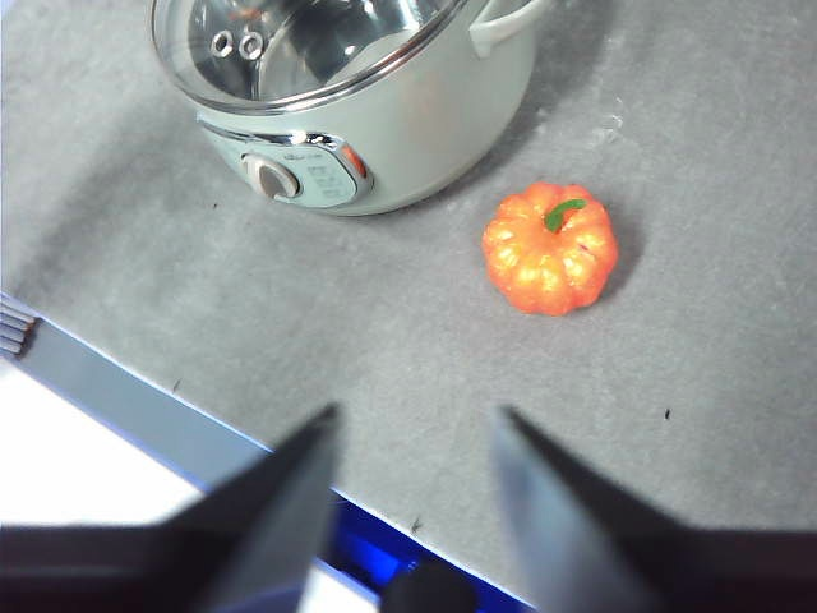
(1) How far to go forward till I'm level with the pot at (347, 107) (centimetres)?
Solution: 22.4 cm
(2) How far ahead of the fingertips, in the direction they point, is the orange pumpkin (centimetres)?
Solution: 21.4 cm
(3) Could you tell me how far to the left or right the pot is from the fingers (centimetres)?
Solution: 3.9 cm to the left
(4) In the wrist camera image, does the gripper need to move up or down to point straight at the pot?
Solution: Up
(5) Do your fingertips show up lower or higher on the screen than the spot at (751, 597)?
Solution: Higher
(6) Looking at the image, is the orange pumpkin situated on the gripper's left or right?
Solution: Right
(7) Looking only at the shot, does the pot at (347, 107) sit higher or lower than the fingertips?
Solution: Higher
